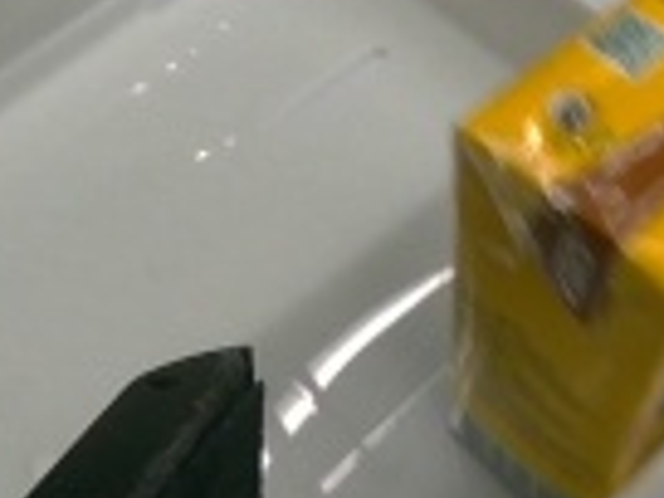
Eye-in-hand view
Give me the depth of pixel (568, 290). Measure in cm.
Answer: Somewhere near 15.0 centimeters.
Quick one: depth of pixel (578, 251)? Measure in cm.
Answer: 14.0 centimeters from the camera.
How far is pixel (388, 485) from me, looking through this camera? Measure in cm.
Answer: Its depth is about 23.0 centimeters.
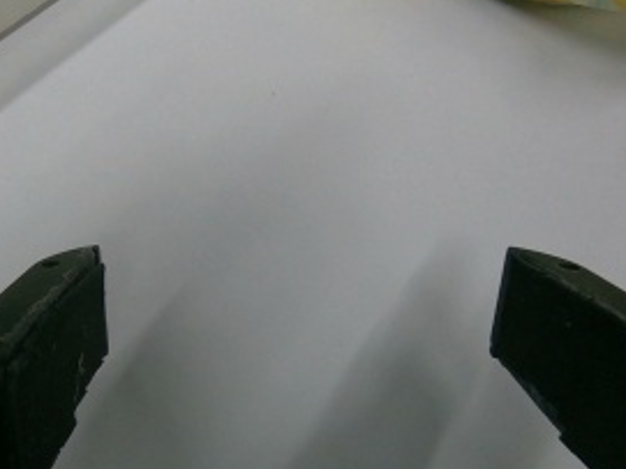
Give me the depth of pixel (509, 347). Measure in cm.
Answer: Somewhere near 9.2 centimeters.
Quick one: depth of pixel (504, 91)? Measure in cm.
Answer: 15.7 centimeters from the camera.
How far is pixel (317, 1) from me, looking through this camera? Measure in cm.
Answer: Its depth is about 16.4 centimeters.
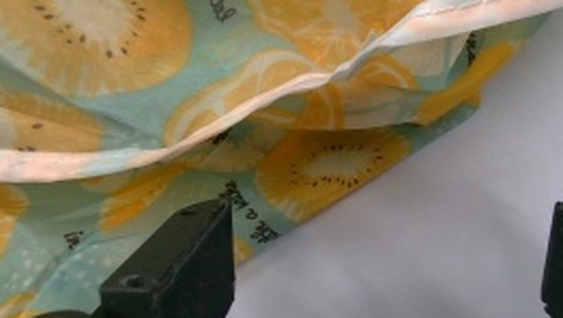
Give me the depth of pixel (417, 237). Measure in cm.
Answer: Somewhere near 12.9 centimeters.
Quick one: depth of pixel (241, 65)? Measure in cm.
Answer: 11.0 centimeters from the camera.
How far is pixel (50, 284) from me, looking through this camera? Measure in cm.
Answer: Its depth is about 11.5 centimeters.
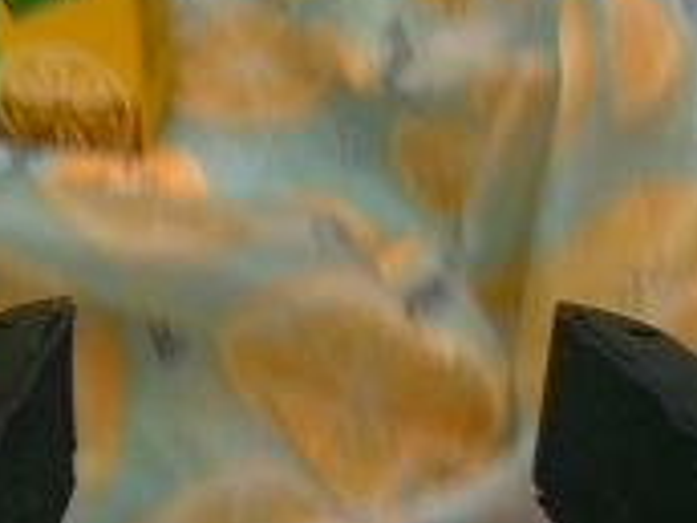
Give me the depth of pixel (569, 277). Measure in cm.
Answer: Somewhere near 13.6 centimeters.
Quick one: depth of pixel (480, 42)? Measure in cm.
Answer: 16.3 centimeters from the camera.
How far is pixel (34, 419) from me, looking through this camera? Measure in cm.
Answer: Its depth is about 8.0 centimeters.
